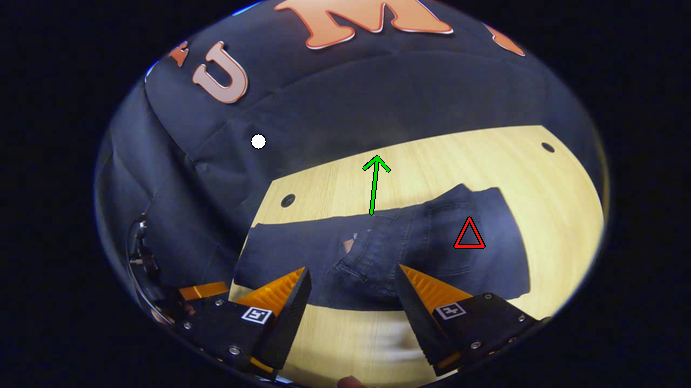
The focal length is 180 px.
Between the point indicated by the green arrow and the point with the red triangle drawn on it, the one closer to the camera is the point with the red triangle drawn on it.
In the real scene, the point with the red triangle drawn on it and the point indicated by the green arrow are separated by 363 millimeters, point to point.
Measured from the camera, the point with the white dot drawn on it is 575 millimeters away.
